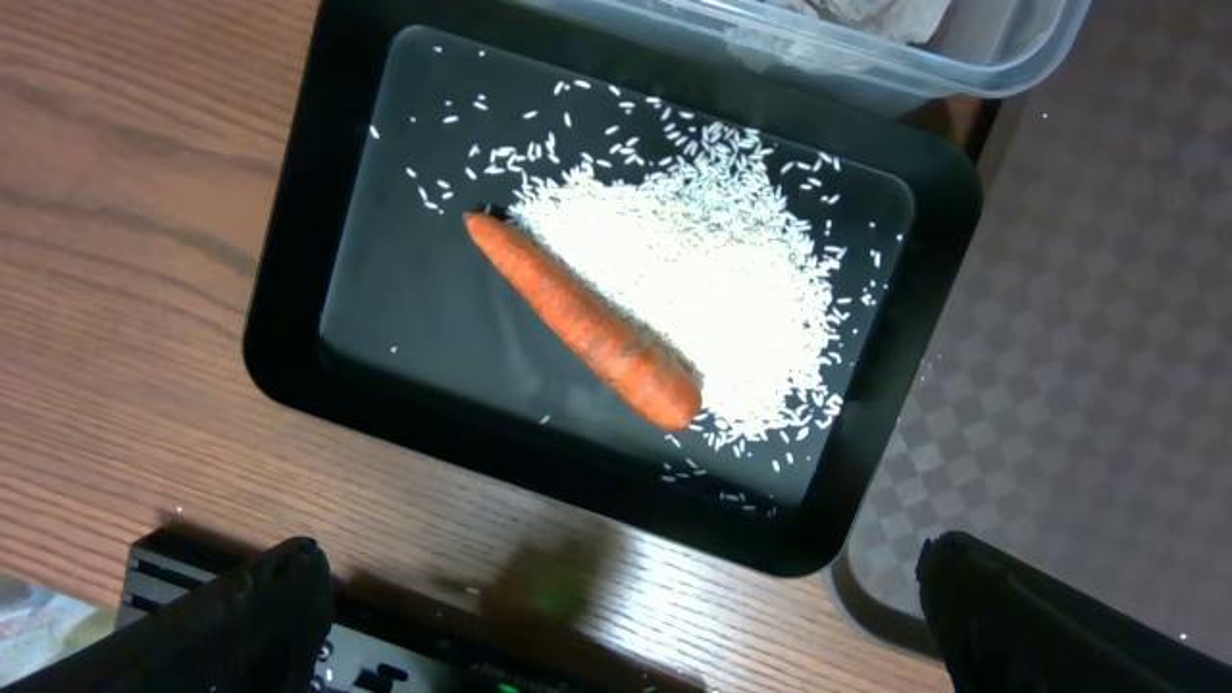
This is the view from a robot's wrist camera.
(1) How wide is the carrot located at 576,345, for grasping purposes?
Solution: Approximately 1.1 inches.
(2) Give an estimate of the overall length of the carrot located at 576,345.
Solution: Approximately 5.3 inches.
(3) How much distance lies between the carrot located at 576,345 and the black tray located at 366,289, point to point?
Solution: Approximately 4.3 inches.
